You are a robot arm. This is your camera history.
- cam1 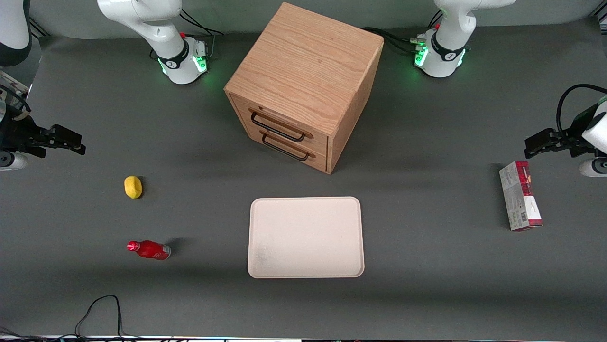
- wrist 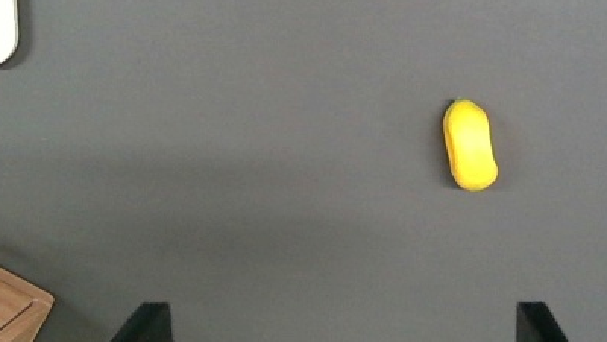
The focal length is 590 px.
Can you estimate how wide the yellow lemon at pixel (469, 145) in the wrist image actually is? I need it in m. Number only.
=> 0.043
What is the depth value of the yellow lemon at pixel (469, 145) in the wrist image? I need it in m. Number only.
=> 0.530
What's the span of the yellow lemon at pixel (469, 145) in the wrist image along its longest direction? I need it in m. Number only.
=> 0.086
